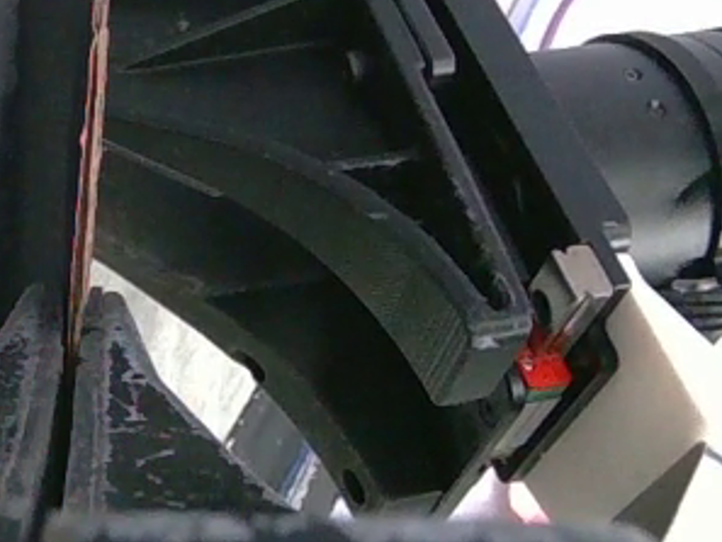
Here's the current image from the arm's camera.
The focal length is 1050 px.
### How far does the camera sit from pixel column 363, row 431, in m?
Maybe 0.209 meters.

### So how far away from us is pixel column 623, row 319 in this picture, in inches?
6.9 inches.

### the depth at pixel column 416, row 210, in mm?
The camera is 184 millimeters from pixel column 416, row 210.

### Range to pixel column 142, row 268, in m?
About 0.219 meters.

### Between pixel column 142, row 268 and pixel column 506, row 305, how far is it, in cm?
That's roughly 8.4 centimeters.

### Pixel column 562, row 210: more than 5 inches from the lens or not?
yes

